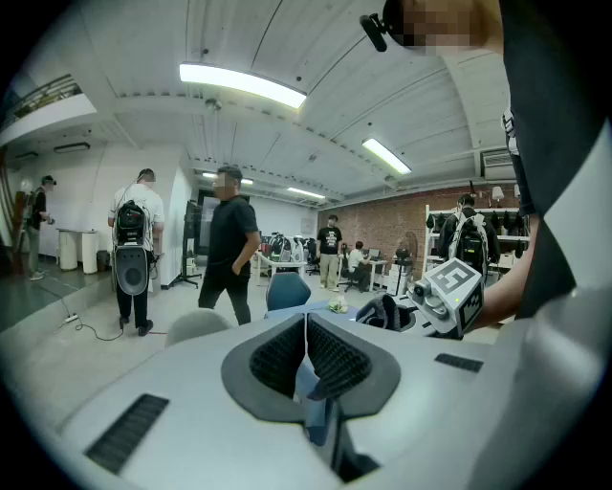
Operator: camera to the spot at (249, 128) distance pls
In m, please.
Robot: 2.05
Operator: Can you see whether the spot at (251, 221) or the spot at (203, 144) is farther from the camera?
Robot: spot at (203, 144)
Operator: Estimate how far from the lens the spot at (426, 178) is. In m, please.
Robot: 2.97
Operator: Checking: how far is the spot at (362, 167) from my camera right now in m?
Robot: 2.87
